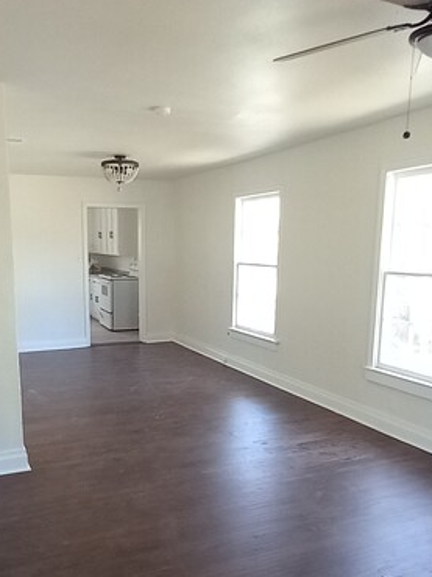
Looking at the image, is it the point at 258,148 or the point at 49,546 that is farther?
the point at 258,148

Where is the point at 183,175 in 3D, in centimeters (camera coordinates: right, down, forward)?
(-49, -153, 741)

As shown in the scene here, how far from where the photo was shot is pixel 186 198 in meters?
7.51

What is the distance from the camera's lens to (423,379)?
13.3 ft

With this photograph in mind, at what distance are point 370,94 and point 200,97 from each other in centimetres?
110

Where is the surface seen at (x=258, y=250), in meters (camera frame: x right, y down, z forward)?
(0.47, -0.40, 6.21)

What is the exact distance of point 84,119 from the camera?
13.4 feet

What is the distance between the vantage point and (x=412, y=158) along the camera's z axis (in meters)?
4.13

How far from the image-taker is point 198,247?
7221 mm

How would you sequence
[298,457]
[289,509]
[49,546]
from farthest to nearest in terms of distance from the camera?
1. [298,457]
2. [289,509]
3. [49,546]

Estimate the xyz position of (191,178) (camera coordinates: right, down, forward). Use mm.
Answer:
(-382, -1480, 7393)

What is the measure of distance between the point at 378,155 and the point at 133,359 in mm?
3890

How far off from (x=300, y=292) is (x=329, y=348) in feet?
2.27

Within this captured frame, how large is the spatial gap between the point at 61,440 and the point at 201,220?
3.91 metres

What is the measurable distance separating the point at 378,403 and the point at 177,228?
4270mm

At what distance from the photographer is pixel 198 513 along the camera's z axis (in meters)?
2.90

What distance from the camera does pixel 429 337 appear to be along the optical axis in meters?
4.10

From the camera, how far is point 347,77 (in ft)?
10.3

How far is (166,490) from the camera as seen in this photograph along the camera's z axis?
319 cm

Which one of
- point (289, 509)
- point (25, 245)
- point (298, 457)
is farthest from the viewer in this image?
point (25, 245)

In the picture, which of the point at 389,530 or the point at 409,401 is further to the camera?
the point at 409,401

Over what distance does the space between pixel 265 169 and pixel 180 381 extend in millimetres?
2516

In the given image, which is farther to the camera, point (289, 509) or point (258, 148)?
point (258, 148)
